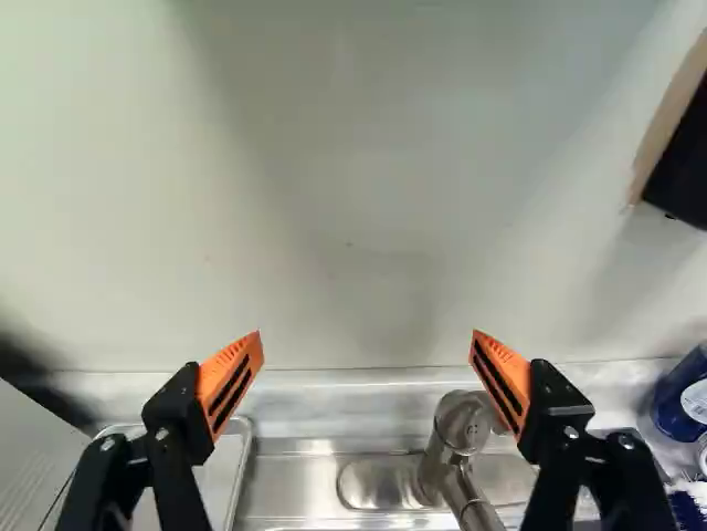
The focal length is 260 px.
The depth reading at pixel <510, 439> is 37.9cm.
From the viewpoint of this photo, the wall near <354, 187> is 21.1cm away.
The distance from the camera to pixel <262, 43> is 15.6cm.
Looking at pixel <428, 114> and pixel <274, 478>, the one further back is pixel <274, 478>.
